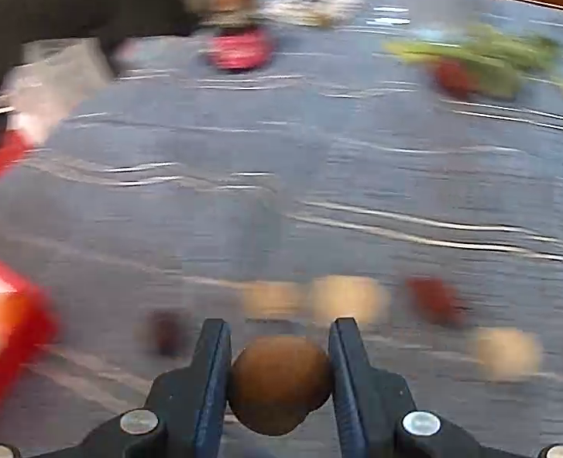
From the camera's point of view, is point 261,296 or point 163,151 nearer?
point 261,296

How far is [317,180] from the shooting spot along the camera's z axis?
1.042 ft

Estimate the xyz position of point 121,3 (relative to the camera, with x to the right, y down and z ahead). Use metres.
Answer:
(-0.443, -0.621, 1.162)

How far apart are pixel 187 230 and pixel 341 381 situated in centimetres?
21.8

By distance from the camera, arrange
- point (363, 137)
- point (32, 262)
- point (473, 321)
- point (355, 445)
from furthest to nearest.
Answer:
point (363, 137), point (32, 262), point (473, 321), point (355, 445)

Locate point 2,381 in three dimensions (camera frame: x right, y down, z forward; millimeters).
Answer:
(-150, 83, 216)

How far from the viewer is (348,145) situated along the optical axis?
0.341 m

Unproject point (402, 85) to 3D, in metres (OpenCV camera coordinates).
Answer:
(0.106, -0.125, 0.396)

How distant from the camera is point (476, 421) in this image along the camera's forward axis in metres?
0.180

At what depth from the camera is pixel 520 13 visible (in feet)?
1.626

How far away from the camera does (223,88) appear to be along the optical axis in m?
0.441

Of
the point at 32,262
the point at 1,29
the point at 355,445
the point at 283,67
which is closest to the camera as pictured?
the point at 355,445

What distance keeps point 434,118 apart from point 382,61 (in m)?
0.120

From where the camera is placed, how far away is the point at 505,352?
0.186 m

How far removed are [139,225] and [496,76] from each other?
1.022 feet

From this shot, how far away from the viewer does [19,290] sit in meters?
0.238

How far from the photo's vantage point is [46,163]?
386mm

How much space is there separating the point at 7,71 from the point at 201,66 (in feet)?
2.563

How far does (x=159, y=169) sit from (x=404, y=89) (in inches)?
8.49

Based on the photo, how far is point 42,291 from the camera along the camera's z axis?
0.277 m

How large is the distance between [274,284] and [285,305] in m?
0.013

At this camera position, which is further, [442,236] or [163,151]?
[163,151]

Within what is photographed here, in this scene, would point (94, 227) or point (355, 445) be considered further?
point (94, 227)
